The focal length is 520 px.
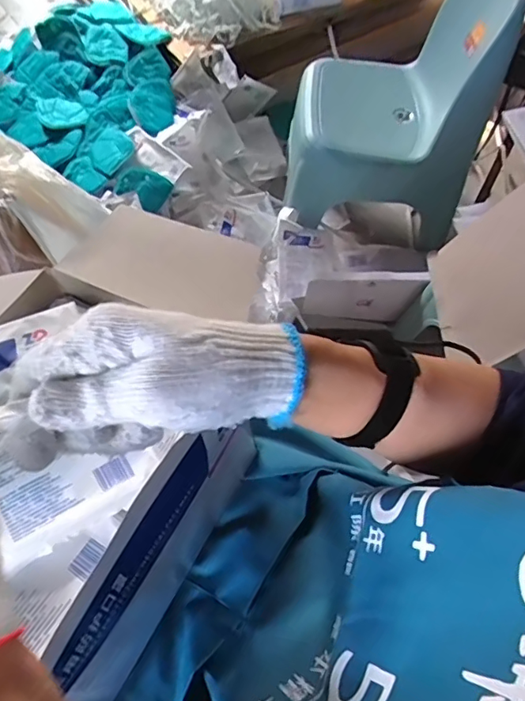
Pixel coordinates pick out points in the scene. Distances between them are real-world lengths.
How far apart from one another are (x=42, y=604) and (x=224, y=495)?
216mm

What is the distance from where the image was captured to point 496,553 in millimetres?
247

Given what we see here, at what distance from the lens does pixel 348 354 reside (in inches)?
12.24

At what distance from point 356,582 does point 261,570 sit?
122 millimetres

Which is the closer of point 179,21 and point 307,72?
point 307,72

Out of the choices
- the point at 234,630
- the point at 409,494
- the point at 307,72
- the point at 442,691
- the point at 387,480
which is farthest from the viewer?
the point at 307,72

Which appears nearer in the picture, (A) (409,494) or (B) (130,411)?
(B) (130,411)

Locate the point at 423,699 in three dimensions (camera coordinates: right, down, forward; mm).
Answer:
(73, 160, 234)

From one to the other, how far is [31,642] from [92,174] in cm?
110.1

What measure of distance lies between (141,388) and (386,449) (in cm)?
19.2

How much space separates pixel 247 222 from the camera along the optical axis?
4.116 ft

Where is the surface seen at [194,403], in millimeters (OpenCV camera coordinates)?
(-33, 26, 253)

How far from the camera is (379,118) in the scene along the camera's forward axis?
1.22 meters

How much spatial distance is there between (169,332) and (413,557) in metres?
0.18

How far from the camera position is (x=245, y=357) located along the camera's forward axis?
0.27m

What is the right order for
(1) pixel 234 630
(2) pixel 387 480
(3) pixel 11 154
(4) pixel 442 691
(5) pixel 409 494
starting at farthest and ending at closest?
(3) pixel 11 154 > (2) pixel 387 480 > (1) pixel 234 630 > (5) pixel 409 494 > (4) pixel 442 691

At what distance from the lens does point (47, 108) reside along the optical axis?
50.90 inches

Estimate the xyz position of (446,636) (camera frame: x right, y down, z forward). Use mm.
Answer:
(89, 139, 250)

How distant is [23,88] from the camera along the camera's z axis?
1.33 metres

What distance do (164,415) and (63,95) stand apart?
4.390 feet

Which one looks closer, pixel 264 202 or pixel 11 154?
pixel 11 154

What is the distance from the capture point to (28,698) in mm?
218

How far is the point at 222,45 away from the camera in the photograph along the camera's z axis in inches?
54.26
